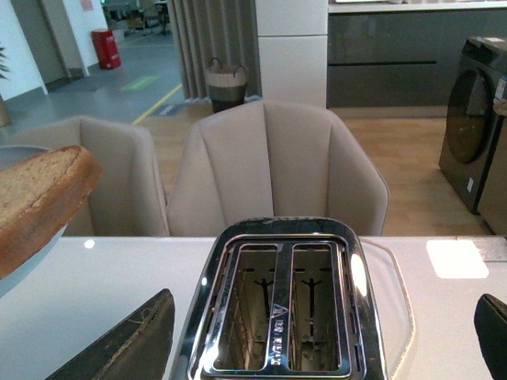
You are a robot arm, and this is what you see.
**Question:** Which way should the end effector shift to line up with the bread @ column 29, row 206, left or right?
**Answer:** left

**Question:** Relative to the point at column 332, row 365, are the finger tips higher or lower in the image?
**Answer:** higher

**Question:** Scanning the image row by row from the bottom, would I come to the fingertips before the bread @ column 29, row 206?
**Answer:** yes

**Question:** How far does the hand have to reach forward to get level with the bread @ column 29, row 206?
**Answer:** roughly 84 millimetres

